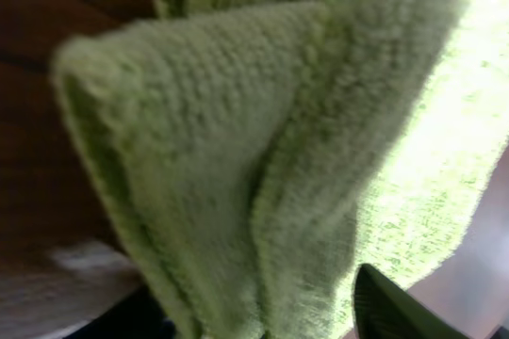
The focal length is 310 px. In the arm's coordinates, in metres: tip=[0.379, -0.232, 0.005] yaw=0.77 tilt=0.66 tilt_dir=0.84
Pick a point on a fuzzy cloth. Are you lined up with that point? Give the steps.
Fuzzy cloth: at (245, 141)
Spot straight below the gripper: (264, 278)
Offset right in the picture ≈ -0.006 m
Offset up in the picture ≈ 0.046 m
Picture right, in the arm's axes = (cos(yaw), sin(yaw)) = (cos(0.77), sin(0.77)) = (0.718, 0.696)
Picture up, in the arm's axes = (-sin(yaw), cos(yaw)) = (-0.696, 0.718)
Move = offset right · picture right + offset up · picture up = -0.006 · (0.718, 0.696) + 0.046 · (-0.696, 0.718) = (-0.036, 0.029) m
New position = tip + move = (0.379, -0.232) + (-0.036, 0.029) = (0.343, -0.203) m
Distance to move = √((-0.036)² + 0.029²) = 0.046 m
Lined up (within 0.02 m)? 0.046 ≥ 0.02, so no
